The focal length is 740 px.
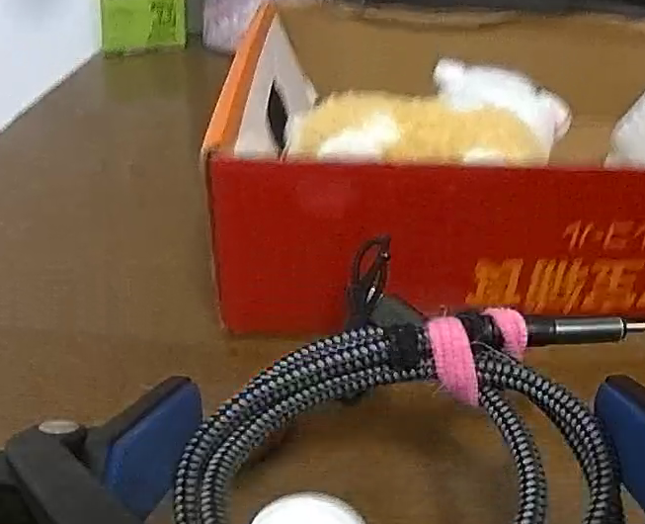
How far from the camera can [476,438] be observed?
0.222m

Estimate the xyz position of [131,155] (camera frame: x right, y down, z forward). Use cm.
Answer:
(-10.9, -5.9, 40.8)

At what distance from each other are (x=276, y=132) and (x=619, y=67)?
0.814 feet

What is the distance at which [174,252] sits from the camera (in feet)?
1.046

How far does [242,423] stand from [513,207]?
126 millimetres

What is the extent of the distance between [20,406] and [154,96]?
1.012 feet

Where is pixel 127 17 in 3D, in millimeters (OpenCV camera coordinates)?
(-166, -200, 577)

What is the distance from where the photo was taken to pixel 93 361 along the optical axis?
25.6 centimetres

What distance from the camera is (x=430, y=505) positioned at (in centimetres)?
20.1

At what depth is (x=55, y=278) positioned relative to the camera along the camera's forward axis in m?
0.302

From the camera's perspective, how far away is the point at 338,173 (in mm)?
226

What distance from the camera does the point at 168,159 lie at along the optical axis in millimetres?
404

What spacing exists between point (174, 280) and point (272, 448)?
0.104 meters

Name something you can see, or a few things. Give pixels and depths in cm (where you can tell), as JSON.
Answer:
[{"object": "red cardboard box", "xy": [596, 227], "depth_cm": 23.7}, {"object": "coiled braided cable", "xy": [388, 435]}, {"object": "plush toy", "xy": [418, 129], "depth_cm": 27.1}, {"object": "worktop", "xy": [13, 257], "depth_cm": 31.4}]

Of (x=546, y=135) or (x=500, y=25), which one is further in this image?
(x=500, y=25)

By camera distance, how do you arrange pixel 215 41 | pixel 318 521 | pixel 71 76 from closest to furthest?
1. pixel 318 521
2. pixel 71 76
3. pixel 215 41

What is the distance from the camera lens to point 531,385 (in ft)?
0.492

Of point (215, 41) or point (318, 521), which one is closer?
point (318, 521)
